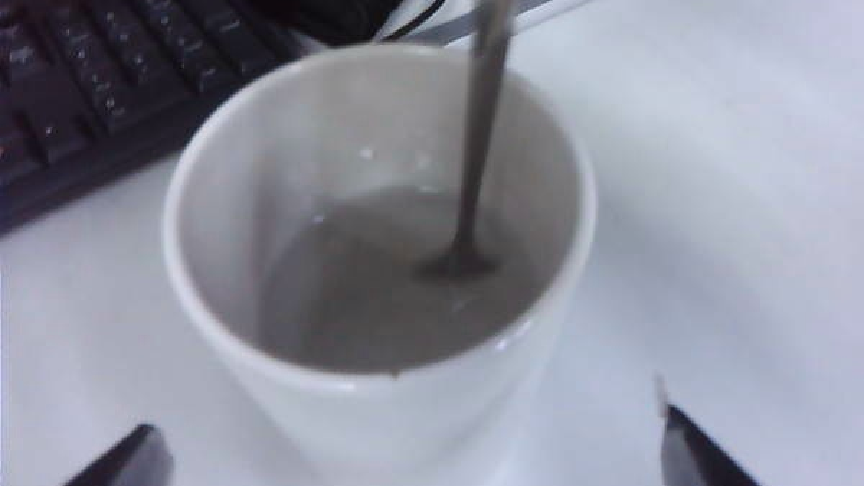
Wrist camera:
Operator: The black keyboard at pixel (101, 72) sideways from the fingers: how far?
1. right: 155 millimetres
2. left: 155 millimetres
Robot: 2.
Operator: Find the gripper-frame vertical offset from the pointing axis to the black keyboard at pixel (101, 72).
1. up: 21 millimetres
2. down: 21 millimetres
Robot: 2.
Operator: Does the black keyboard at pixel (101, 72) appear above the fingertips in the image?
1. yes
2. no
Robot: 1.
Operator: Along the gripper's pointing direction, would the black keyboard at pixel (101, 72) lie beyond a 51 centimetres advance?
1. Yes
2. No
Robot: 2.
